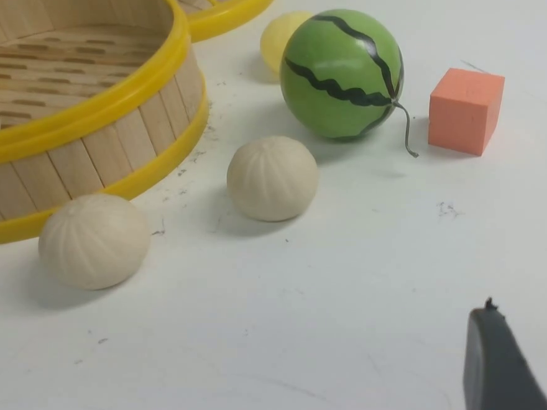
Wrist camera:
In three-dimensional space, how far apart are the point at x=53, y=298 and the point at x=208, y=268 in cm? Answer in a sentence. I'd say 7.9 cm.
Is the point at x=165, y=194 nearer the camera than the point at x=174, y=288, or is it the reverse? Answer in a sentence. The point at x=174, y=288 is nearer the lens.
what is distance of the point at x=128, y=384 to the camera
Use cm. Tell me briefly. Roughly 25.5 cm.
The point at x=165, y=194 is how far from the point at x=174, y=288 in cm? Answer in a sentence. My estimate is 7.8 cm.
